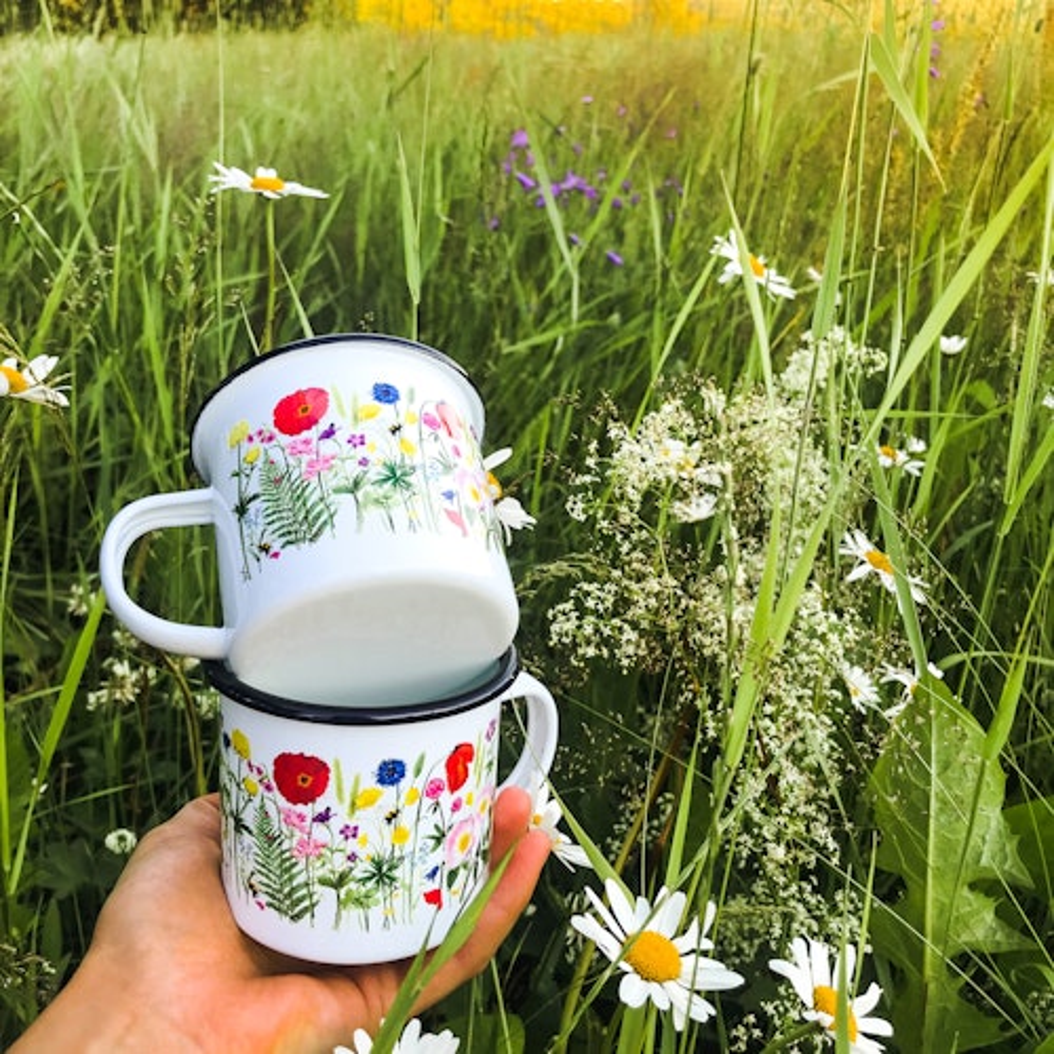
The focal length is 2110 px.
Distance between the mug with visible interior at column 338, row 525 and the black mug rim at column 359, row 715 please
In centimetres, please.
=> approx 5.8cm
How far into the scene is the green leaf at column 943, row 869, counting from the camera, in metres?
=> It's about 0.722m away.
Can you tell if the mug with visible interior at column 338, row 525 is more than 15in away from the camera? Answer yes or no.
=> Yes.
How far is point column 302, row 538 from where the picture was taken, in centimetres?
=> Somewhere near 64.1cm.
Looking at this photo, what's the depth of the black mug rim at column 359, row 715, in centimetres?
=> About 64.4cm.
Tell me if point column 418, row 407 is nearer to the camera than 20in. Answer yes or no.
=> No.
